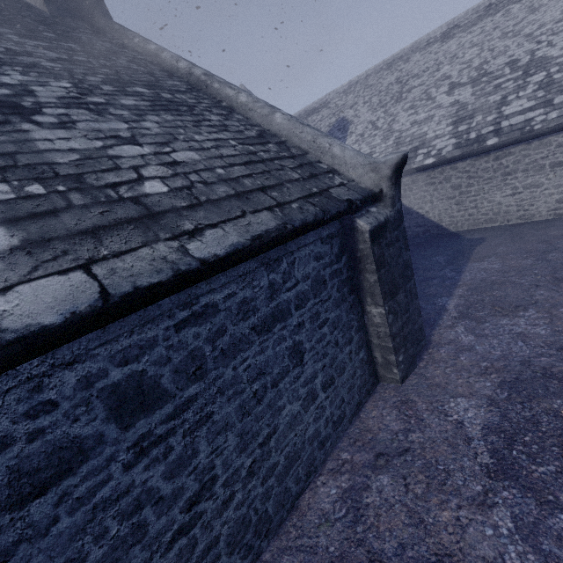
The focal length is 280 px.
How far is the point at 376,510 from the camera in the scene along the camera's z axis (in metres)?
2.82

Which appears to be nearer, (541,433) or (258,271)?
(258,271)

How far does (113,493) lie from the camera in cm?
188

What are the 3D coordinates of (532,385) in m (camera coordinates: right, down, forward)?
(3.26, 1.35, 3.65)

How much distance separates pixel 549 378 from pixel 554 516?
1896 mm

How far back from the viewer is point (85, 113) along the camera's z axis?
3.37m

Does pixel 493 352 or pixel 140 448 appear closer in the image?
pixel 140 448

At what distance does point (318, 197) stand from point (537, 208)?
34.5 ft

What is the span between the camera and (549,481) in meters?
2.63

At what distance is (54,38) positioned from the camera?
16.4 feet

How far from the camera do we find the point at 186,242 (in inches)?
89.6

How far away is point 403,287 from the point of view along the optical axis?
4.32 meters

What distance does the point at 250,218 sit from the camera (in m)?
2.78

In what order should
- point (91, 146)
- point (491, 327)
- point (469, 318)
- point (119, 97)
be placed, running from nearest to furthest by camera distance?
point (91, 146) < point (119, 97) < point (491, 327) < point (469, 318)

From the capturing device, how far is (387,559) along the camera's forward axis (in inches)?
96.3

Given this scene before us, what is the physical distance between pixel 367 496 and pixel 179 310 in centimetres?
277

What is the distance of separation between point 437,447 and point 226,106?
6.05m

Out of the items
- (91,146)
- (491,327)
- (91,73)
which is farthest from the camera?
(491,327)

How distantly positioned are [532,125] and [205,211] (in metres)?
11.8

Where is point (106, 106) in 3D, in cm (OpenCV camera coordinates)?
(-227, -227, 365)

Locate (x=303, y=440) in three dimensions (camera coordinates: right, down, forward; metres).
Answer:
(0.25, 1.81, 3.22)

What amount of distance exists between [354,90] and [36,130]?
19.2 meters

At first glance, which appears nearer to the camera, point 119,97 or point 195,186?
point 195,186
